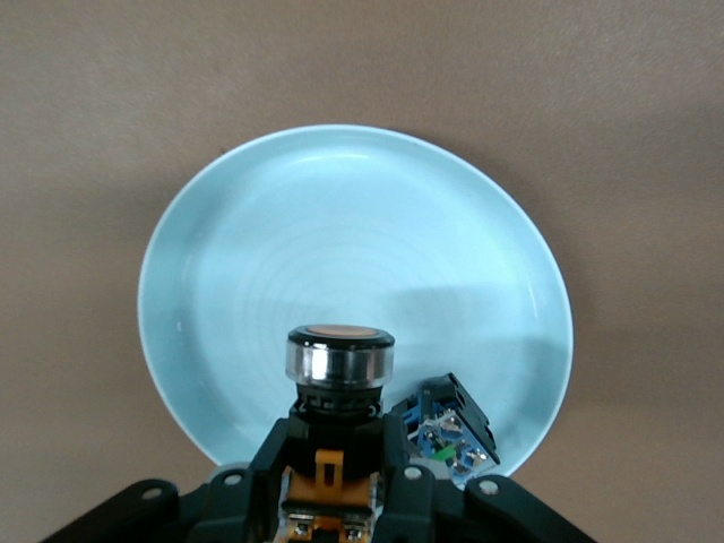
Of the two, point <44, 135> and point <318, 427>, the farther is point <44, 135>.
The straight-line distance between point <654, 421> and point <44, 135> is 30.1cm.
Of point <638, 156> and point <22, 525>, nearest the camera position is point <638, 156>.
